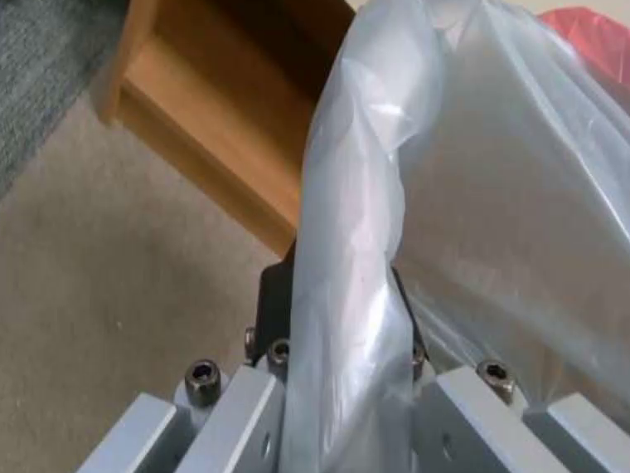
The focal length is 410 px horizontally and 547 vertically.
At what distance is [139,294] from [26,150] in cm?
16.0

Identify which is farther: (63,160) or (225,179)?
(225,179)

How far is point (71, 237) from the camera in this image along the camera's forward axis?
0.40 metres

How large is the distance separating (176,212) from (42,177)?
0.14 meters

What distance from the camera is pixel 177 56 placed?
0.47m

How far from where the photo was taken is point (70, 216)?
1.322ft

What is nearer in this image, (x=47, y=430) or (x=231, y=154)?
(x=47, y=430)

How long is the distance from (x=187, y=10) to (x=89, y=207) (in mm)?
226

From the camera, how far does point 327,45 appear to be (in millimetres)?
676

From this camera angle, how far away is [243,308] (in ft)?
1.63

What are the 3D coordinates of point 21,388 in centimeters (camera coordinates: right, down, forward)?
(-25.3, 9.9, 33.0)

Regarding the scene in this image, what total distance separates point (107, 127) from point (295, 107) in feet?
0.81

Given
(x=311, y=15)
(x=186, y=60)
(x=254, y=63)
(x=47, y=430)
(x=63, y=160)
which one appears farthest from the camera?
(x=311, y=15)

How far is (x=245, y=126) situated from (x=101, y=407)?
28.6cm

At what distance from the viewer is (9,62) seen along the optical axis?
0.42 metres

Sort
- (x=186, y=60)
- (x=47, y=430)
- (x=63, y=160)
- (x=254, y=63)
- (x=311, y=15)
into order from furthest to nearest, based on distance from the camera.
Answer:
(x=311, y=15) > (x=254, y=63) > (x=186, y=60) > (x=63, y=160) > (x=47, y=430)

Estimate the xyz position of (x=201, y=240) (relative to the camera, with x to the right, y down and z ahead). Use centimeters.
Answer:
(-13.8, 0.3, 48.7)

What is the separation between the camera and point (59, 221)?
0.40 m

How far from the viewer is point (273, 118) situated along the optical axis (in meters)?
0.54

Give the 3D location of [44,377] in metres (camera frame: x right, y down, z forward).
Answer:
(-0.242, 0.095, 0.343)

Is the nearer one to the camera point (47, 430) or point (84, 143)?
point (47, 430)

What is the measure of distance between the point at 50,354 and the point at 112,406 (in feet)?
0.22

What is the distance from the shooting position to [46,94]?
432mm
